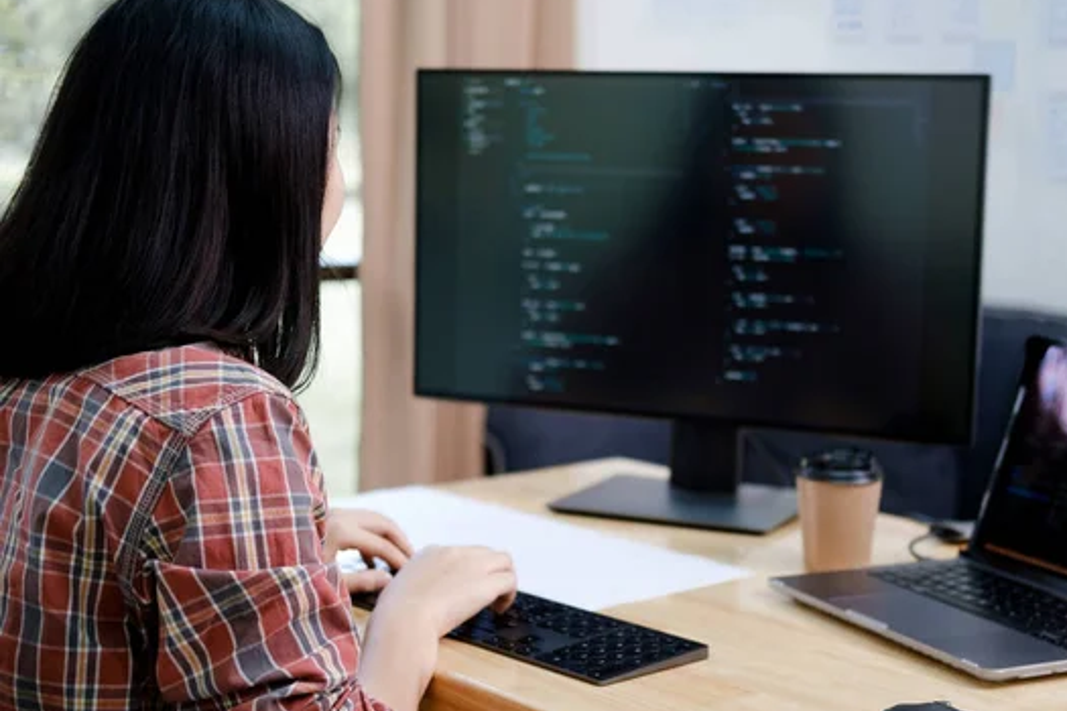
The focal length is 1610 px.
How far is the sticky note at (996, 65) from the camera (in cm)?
225.0
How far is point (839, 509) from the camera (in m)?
1.563
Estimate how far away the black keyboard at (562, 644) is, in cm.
130.8
